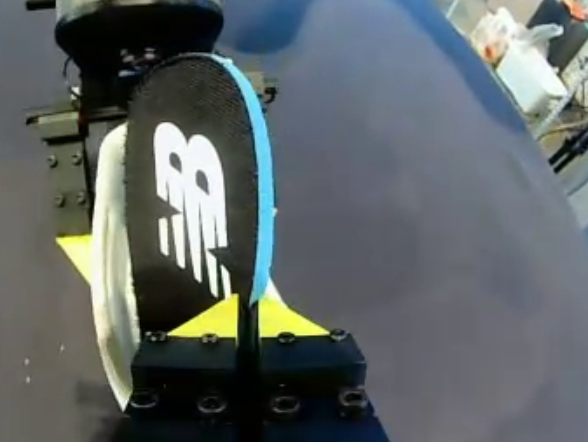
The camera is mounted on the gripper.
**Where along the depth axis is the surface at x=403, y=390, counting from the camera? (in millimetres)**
227 millimetres

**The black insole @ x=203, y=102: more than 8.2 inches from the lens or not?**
Nope

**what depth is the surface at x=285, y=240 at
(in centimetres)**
25.2 centimetres

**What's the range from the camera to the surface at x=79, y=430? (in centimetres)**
16.5 centimetres

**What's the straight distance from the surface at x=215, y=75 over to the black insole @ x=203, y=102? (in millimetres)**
9 millimetres

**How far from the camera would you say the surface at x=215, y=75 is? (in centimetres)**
10.9 centimetres

